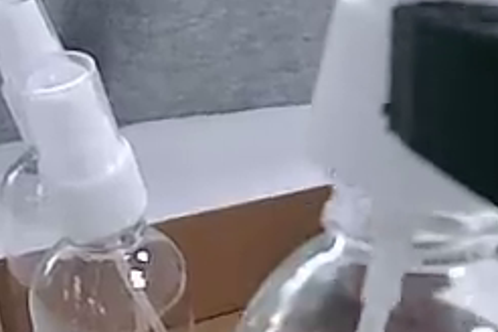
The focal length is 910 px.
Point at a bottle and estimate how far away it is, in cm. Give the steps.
Position in the image: (110, 300)
Opposite edges: (45, 258), (172, 243)
Span in the image = √((172 - 45)² + (258 - 243)²) = 128 px
Real span ≈ 3.4 cm
Distance from the camera = focal length × real span / span in the image = 910 × 3.4 / 128 = 24.2 cm
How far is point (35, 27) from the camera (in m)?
0.267
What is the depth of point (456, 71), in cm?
8.0
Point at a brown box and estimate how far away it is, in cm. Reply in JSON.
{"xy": [235, 243], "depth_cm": 36.5}
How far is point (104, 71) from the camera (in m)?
0.519
